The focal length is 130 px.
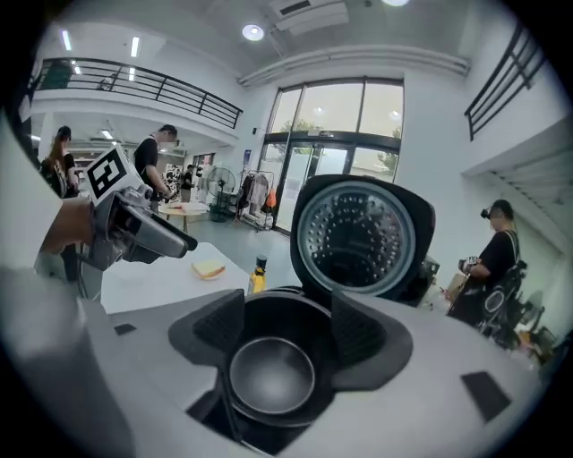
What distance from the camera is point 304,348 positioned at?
0.840 ft

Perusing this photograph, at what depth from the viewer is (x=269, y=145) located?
362.8 cm

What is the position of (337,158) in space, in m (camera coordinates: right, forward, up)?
(1.100, 2.672, 1.477)

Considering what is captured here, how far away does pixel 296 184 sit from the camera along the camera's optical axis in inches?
129.08

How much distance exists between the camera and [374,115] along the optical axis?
206.7 cm

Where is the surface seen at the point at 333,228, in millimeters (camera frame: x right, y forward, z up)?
(94, 269, -4)

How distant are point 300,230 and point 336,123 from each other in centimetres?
341.2

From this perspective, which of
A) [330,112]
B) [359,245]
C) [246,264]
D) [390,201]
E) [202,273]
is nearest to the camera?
[390,201]

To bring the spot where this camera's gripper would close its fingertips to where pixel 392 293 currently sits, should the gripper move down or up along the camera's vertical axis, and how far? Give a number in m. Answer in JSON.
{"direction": "down", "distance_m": 0.071}

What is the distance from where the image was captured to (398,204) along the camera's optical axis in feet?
0.592

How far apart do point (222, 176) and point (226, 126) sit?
1650mm

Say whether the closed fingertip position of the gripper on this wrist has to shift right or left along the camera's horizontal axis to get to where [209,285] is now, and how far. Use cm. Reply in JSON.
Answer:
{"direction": "left", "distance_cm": 30.5}

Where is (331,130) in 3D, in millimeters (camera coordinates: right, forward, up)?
(1007, 2623, 2197)

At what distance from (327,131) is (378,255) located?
11.030 ft

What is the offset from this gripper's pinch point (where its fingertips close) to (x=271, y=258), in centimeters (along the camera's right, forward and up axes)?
(-27.1, 223.3, -50.7)

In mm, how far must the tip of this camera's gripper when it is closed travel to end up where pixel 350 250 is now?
197

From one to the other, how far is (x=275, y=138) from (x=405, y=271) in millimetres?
4181

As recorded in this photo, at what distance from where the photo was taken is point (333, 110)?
252.4 cm

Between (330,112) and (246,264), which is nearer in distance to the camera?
(246,264)

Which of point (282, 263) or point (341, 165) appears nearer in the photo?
point (282, 263)

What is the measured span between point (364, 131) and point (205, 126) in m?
4.104

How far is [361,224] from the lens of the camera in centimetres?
23.3

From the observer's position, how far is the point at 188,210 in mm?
1284

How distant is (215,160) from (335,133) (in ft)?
14.846

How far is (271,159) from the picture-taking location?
3651 mm

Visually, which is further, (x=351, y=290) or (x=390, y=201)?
(x=351, y=290)

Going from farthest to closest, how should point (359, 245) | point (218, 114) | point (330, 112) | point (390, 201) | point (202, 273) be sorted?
point (218, 114), point (330, 112), point (202, 273), point (359, 245), point (390, 201)
